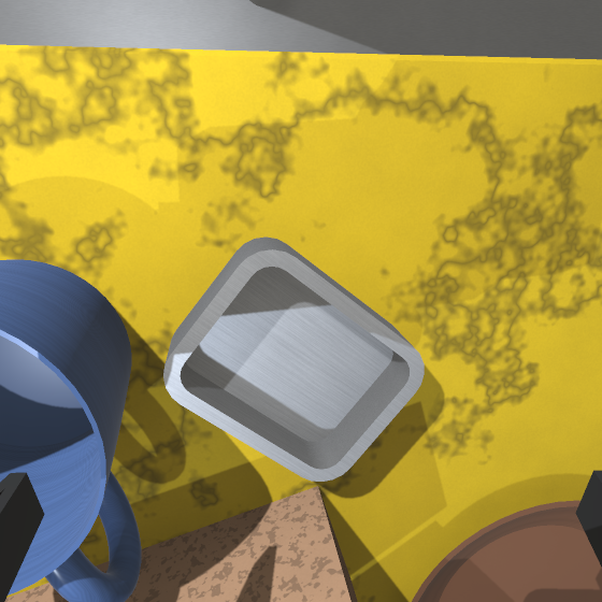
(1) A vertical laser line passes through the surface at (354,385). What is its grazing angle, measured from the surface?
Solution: 90°.
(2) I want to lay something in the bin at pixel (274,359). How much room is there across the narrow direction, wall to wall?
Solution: 5.0 cm.
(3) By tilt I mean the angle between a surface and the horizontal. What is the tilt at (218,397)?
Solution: 90°.
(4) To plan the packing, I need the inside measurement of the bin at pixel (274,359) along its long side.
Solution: 6.5 cm.
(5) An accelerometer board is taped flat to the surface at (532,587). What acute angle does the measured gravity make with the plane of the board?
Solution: 90°.
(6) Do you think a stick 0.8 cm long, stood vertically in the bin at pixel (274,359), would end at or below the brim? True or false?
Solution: True.
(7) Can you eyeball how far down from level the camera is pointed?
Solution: 71°.
